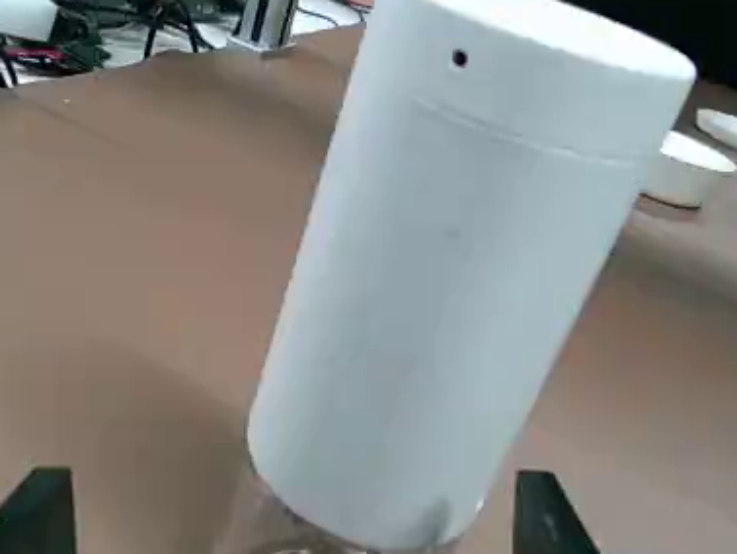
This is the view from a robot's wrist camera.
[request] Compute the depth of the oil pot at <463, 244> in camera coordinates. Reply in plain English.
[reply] In camera coordinates, the oil pot at <463, 244> has a depth of 132 mm.
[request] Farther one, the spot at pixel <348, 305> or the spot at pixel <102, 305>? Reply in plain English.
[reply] As for the spot at pixel <348, 305> and the spot at pixel <102, 305>, the farther away is the spot at pixel <102, 305>.
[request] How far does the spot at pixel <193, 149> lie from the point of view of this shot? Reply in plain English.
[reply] Measured from the camera, the spot at pixel <193, 149> is 499 mm away.
